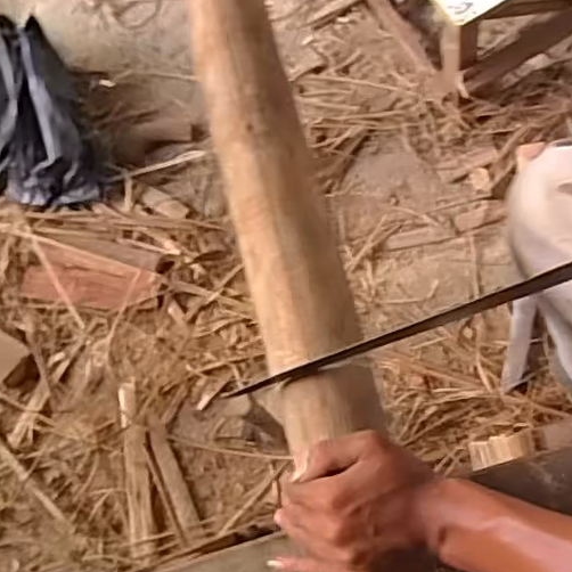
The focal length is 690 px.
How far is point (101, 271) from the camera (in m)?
1.020
